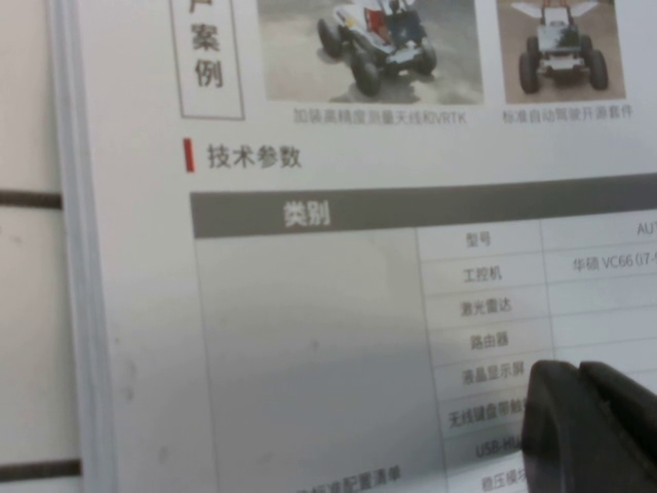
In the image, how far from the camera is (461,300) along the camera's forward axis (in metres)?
0.135

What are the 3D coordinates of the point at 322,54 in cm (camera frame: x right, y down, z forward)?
(0.0, -4.3, 13.3)

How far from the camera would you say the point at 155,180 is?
0.389ft

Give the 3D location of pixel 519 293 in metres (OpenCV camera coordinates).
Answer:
(0.044, 0.009, 0.140)

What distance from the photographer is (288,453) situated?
11.9 centimetres

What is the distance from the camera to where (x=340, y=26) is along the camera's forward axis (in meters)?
0.135

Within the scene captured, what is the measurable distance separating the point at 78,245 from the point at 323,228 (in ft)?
0.154

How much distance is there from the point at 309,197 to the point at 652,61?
101mm

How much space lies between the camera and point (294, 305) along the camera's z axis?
0.124 m

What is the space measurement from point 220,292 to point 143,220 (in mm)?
20

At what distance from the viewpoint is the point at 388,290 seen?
5.13 inches

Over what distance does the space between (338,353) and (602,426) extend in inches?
2.06

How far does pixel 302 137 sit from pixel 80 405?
67 mm

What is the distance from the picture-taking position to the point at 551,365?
0.110m

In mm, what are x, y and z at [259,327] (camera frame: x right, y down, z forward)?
(-13, 14, 122)

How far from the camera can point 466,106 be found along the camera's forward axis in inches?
5.63

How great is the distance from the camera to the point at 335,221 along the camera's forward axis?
0.129 m
